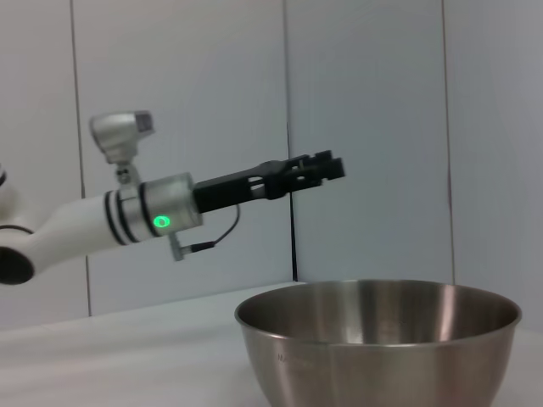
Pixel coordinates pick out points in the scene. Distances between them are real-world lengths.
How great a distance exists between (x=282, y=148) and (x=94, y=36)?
40.0 centimetres

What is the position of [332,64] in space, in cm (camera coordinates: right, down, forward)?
(9.6, -24.8, 90.6)

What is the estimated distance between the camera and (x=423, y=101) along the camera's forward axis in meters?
0.737

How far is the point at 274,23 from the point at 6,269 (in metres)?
0.707

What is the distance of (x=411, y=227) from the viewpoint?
780mm

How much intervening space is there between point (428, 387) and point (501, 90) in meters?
0.446

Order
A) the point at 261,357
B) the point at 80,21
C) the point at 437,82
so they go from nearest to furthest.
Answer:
the point at 261,357, the point at 437,82, the point at 80,21

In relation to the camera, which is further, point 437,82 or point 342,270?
point 342,270

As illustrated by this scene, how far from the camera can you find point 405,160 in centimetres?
77.6

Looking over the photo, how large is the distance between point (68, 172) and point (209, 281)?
1.025 ft

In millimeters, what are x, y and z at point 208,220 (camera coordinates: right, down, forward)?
(-128, 28, 949)

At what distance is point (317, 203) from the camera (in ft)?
3.219

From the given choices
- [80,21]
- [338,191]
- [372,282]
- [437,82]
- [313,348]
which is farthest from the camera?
[338,191]

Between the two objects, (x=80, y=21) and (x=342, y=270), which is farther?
(x=342, y=270)

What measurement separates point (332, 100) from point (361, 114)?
0.082m

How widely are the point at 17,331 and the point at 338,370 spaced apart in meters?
0.607

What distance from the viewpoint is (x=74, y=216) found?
522 mm

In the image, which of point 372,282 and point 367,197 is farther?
point 367,197

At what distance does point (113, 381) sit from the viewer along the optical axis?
0.525 metres

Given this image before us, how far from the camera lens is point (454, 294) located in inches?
18.13

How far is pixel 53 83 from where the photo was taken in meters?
0.796

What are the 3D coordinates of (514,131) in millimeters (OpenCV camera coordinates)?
(285, -89, 622)

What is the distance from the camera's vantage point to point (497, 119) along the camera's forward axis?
64.0 cm
